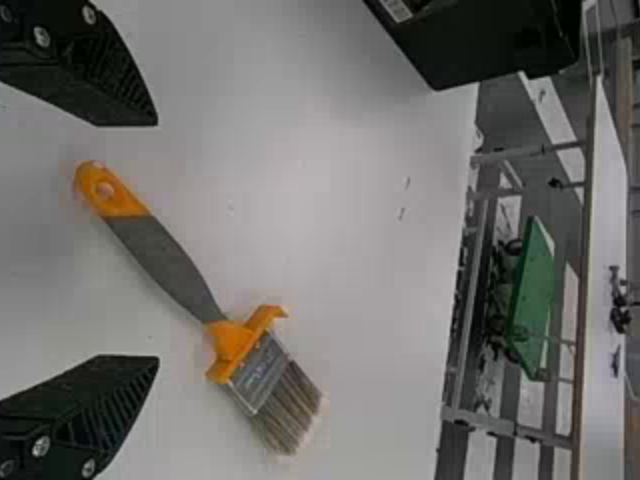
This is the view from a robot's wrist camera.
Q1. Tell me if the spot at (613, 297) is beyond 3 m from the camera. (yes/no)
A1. No.

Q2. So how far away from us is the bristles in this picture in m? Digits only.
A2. 0.301

